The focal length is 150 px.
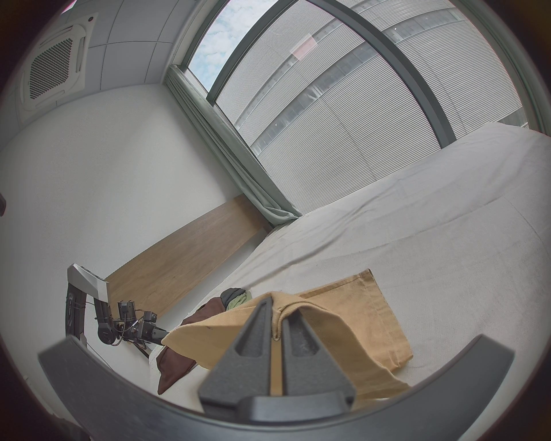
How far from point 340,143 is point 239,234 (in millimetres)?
1068

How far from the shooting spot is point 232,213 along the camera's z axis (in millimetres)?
1297

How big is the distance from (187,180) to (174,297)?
3.058 feet

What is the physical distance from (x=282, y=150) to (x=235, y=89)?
0.829m

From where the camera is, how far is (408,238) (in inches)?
11.87

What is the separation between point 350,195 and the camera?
935 millimetres

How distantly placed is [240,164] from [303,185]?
0.595 m

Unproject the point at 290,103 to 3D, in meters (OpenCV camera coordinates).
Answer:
(0.122, -0.911, 0.974)

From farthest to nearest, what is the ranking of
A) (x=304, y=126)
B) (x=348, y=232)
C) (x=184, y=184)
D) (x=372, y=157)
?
1. (x=184, y=184)
2. (x=304, y=126)
3. (x=372, y=157)
4. (x=348, y=232)

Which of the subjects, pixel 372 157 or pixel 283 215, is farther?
pixel 283 215

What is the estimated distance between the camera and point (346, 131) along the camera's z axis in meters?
0.868

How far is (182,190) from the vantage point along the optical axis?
3.631ft

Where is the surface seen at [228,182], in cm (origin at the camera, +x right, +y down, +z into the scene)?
(-46.3, -37.8, 142.2)

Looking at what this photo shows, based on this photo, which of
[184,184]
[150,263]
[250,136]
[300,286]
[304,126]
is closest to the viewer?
[300,286]

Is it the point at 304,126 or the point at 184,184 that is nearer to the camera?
the point at 304,126

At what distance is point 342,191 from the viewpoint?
106.3 centimetres

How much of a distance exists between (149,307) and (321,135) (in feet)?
5.262

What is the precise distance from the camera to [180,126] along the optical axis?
49.53 inches

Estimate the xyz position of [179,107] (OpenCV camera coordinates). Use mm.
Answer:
(-1137, -1340, 1306)

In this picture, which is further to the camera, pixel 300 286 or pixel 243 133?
pixel 243 133

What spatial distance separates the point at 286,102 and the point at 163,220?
51.46 inches

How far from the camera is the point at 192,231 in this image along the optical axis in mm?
1021

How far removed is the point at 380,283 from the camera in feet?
0.855
